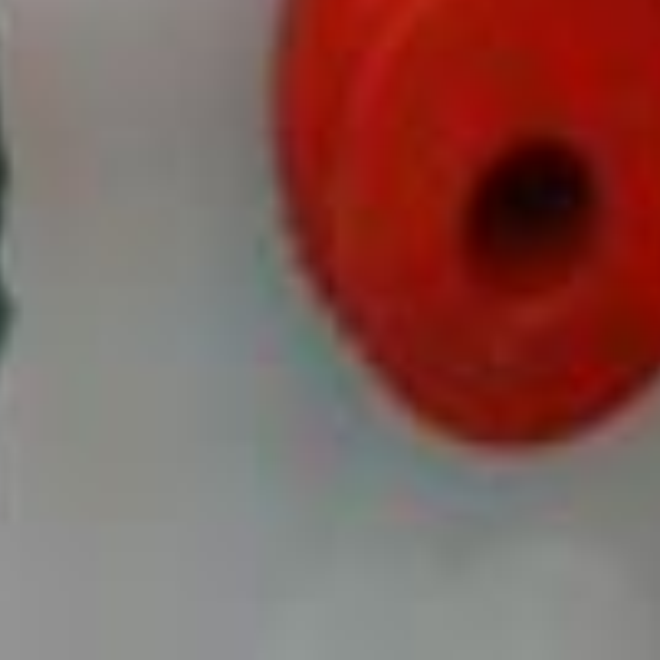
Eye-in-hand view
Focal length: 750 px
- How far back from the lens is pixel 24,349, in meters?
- Around 0.219 m.
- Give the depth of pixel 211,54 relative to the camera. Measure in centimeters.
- 19.5 cm, roughly.
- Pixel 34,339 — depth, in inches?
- Depth: 8.6 in.
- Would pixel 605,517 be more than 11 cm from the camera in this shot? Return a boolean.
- true
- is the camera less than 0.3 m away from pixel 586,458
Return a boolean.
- true
